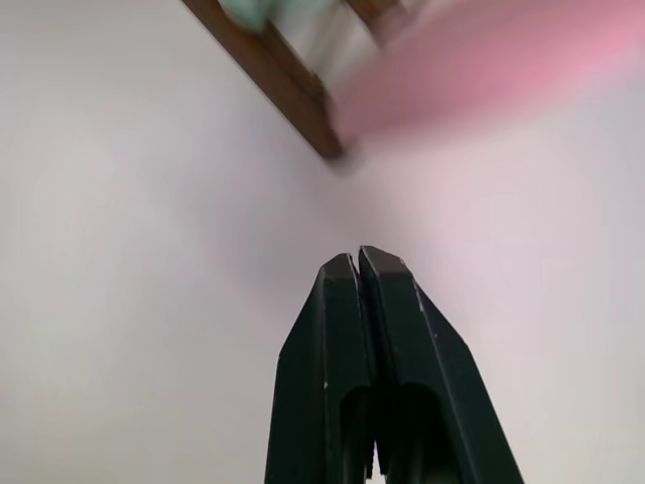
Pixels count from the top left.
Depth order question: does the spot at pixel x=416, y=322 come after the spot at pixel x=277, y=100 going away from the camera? No.
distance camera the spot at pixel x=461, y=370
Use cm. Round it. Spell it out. Six centimetres.
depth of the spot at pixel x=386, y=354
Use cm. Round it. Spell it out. Six centimetres.
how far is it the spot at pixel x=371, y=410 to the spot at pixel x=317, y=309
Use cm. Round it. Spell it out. Two centimetres.
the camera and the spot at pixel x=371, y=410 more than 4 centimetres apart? Yes.
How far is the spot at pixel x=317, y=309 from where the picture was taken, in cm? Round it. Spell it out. Seven centimetres.
